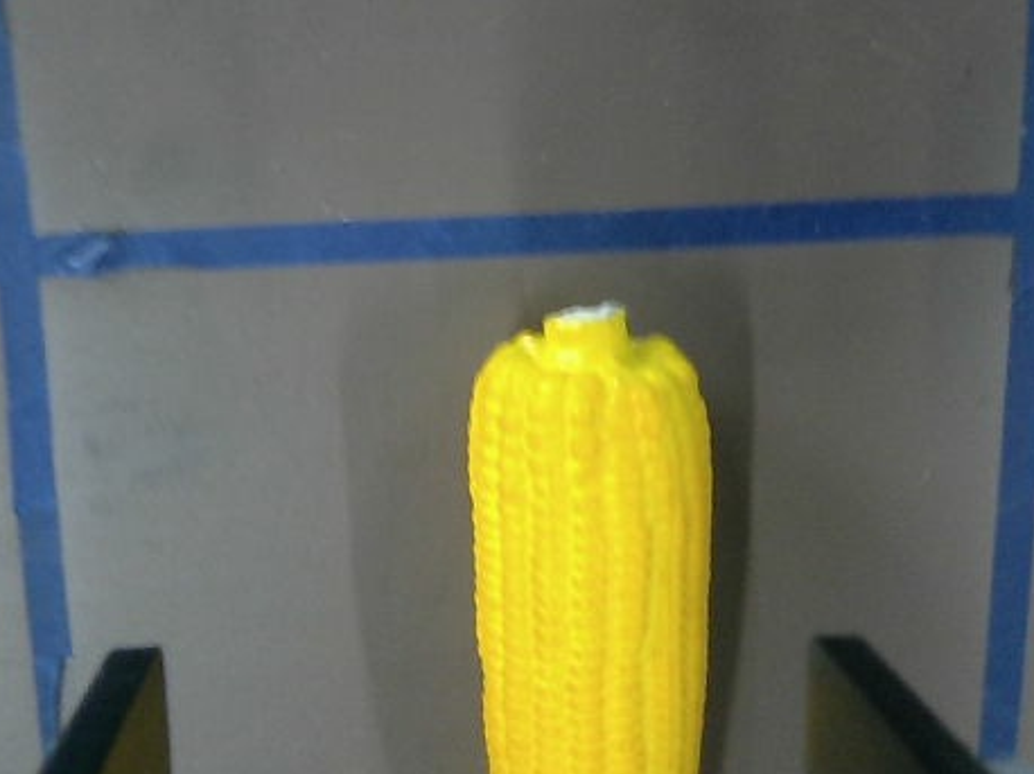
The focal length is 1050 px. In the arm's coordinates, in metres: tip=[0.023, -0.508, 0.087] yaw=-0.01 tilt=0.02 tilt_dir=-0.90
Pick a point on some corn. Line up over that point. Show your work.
Corn: pixel (590, 479)
Spot straight below the gripper: (449, 484)
Offset right in the image ≈ 0.025 m
Offset up in the image ≈ 0.014 m
Image right, in the arm's axes = (cos(yaw), sin(yaw)) = (cos(-0.01), sin(-0.01)) = (1.000, -0.010)
Image up, in the arm's axes = (-sin(yaw), cos(yaw)) = (0.010, 1.000)
Move = offset right * image right + offset up * image up = 0.025 * (1.000, -0.010) + 0.014 * (0.010, 1.000) = (0.025, 0.014) m
New position = tip + move = (0.023, -0.508) + (0.025, 0.014) = (0.048, -0.494) m
Length of the move = sqrt(0.025^2 + 0.014^2) = 0.029 m
Lined up already (within 0.02 m)? 0.029 >= 0.02, so no
